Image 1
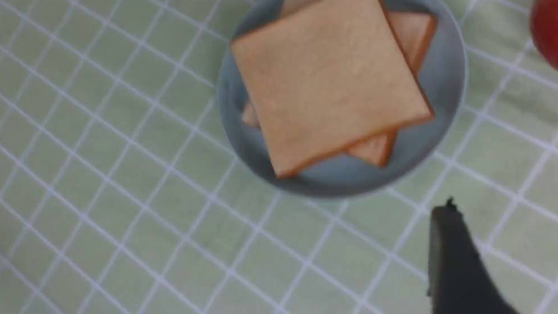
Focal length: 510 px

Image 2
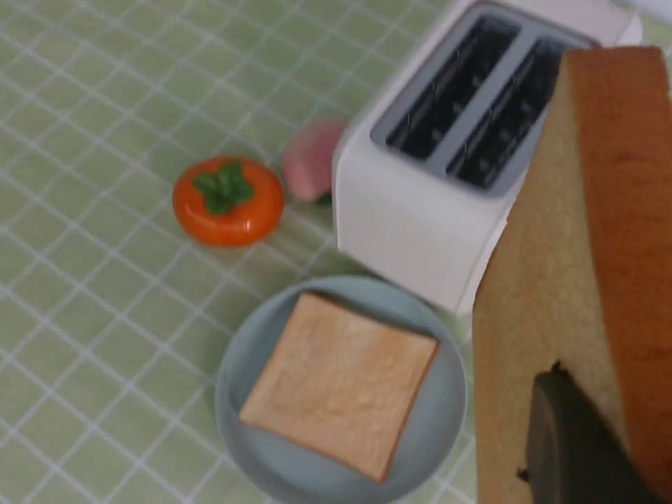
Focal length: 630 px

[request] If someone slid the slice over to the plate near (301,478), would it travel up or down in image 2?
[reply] down
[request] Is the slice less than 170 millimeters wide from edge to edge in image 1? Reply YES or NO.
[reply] YES
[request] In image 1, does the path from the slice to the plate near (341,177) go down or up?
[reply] down
